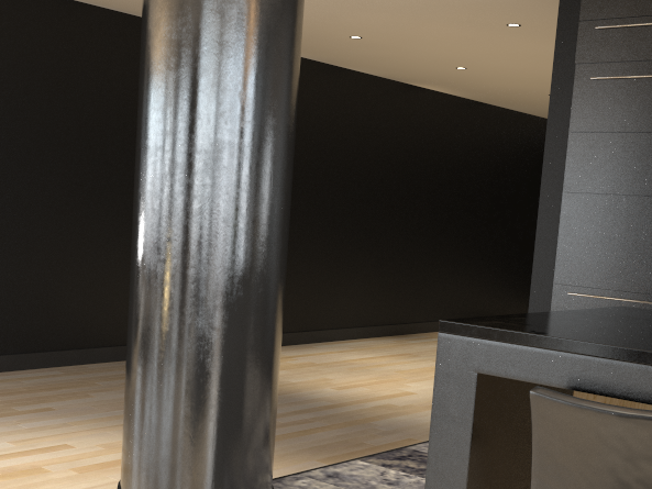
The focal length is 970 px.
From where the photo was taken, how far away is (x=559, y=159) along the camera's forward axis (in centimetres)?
572

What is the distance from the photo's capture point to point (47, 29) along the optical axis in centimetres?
712

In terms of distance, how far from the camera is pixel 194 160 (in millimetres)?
3236

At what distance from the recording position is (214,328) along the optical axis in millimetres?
3257

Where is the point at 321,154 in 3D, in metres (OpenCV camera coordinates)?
(-0.05, -0.87, 9.59)

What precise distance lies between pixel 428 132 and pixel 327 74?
186 centimetres

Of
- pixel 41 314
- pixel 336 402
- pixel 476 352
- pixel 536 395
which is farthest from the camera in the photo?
pixel 41 314

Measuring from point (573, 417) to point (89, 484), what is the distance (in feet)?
9.39

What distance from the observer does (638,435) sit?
207 centimetres

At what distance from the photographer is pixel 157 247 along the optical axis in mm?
3310

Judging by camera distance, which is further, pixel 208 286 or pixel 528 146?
pixel 528 146

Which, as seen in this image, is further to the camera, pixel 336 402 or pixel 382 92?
pixel 382 92

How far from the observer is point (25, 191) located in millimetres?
7048

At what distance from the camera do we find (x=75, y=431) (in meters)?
5.36

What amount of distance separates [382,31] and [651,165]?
2990 millimetres

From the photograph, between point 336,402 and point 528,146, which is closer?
point 336,402

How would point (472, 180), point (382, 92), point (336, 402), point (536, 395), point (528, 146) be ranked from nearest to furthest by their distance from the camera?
point (536, 395), point (336, 402), point (382, 92), point (472, 180), point (528, 146)

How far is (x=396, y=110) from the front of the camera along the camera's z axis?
1049 centimetres

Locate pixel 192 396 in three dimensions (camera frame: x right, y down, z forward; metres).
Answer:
(-0.45, 0.52, 3.26)

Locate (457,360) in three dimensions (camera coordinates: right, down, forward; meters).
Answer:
(0.34, 0.30, 2.48)

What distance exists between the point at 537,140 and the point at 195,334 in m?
10.4

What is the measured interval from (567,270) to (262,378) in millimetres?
2764

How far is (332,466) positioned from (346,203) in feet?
19.5
